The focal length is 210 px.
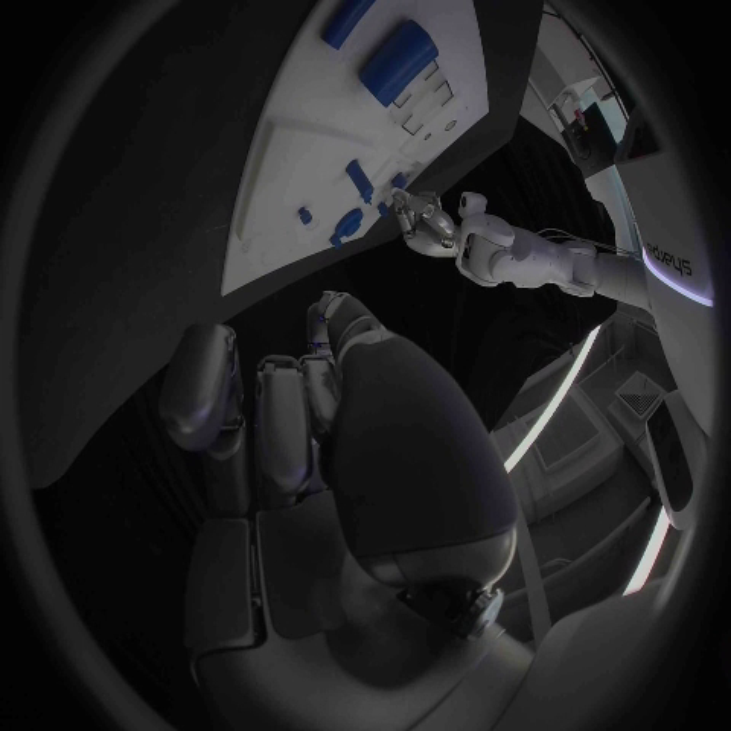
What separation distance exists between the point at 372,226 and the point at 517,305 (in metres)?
0.95

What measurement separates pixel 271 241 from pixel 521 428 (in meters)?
2.67

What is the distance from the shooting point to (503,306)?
3.072ft

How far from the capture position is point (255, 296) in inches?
13.83

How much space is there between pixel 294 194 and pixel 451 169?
0.51 metres

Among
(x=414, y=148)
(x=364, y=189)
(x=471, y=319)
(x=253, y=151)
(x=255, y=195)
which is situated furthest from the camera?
(x=471, y=319)

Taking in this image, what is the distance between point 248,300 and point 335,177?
250mm

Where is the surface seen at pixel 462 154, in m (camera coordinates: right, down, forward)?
(0.255, -0.424, 0.369)

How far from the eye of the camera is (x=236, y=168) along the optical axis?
121mm

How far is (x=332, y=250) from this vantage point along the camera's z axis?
45.3cm

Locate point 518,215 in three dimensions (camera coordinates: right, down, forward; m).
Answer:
(0.942, -0.718, 0.874)

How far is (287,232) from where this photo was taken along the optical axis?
9.68 inches

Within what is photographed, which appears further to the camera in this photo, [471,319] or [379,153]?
[471,319]

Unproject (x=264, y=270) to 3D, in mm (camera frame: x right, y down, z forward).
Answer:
(-151, -121, 289)

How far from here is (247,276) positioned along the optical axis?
26.6 cm

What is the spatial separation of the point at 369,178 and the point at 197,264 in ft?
0.83

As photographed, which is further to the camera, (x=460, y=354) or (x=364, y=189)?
(x=460, y=354)

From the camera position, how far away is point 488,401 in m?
1.06

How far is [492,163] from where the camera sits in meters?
0.83

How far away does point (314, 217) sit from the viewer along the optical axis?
0.24 meters

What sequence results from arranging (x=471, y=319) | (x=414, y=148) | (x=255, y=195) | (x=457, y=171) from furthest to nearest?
(x=471, y=319) → (x=457, y=171) → (x=414, y=148) → (x=255, y=195)

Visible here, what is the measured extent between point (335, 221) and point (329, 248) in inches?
4.35

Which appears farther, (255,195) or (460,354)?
(460,354)
